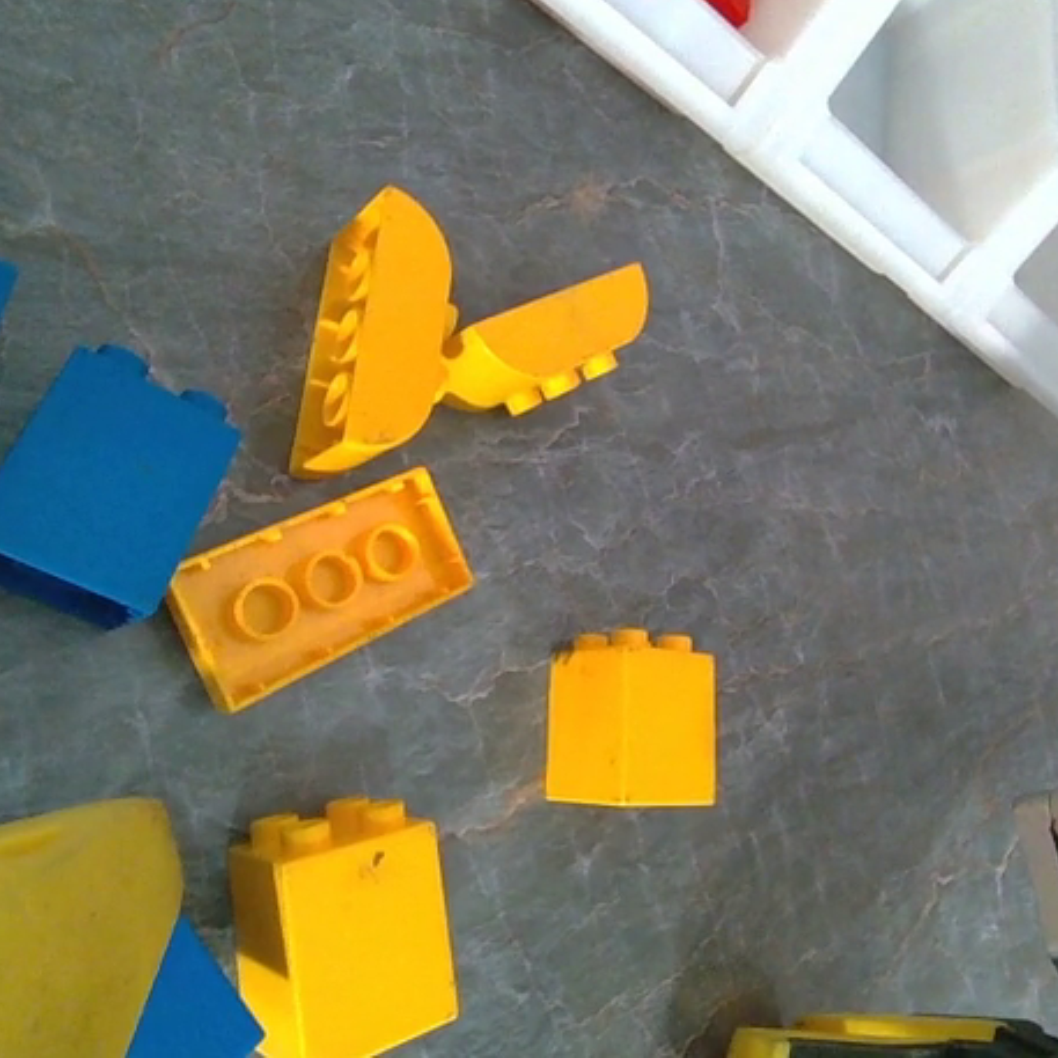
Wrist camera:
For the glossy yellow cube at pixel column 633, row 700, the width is 4 centimeters.
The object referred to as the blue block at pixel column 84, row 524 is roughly 5 centimeters long.
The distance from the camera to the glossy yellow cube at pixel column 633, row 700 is 22 centimeters.
